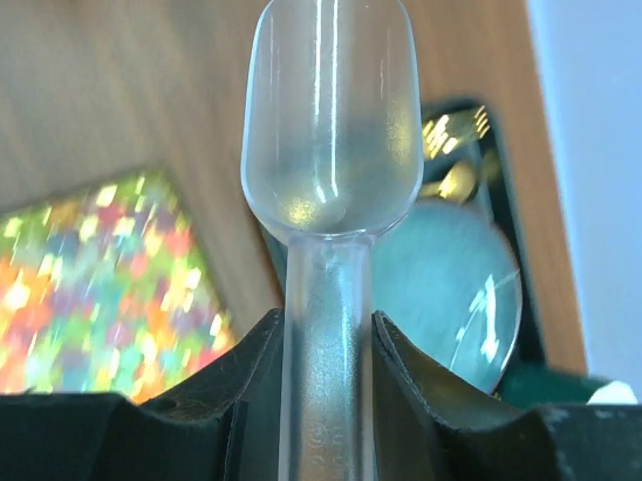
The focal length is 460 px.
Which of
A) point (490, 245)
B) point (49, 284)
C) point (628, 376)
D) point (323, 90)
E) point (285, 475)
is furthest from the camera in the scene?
point (628, 376)

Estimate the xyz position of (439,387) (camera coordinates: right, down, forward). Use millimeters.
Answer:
(22, 27, 83)

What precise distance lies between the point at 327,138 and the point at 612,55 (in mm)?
407

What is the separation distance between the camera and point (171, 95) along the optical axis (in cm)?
33.2

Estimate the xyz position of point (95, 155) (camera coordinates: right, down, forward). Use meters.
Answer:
(-0.151, -0.057, 0.315)

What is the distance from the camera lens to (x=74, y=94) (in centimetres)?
30.8

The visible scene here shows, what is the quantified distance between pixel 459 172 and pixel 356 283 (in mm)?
324

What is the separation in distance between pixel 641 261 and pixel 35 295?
0.519 metres

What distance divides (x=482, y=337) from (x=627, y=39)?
29.4 cm

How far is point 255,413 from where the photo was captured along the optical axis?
0.075 m

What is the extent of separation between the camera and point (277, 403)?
0.099 m

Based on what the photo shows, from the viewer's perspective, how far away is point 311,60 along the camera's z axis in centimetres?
14.2

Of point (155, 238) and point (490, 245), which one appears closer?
point (155, 238)

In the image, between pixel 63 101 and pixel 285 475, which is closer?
pixel 285 475

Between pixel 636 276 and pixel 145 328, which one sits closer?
pixel 145 328

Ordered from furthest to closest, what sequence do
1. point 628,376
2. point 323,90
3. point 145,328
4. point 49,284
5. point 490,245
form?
point 628,376
point 490,245
point 145,328
point 49,284
point 323,90

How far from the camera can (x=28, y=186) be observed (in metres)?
0.300

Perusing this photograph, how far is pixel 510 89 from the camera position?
1.484ft

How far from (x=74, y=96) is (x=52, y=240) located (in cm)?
9.6

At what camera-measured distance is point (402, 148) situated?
0.452ft

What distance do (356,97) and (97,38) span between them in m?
0.251

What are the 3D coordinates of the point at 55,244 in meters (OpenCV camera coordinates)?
(-0.170, 0.002, 0.298)

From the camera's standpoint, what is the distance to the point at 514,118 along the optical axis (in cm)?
45.7
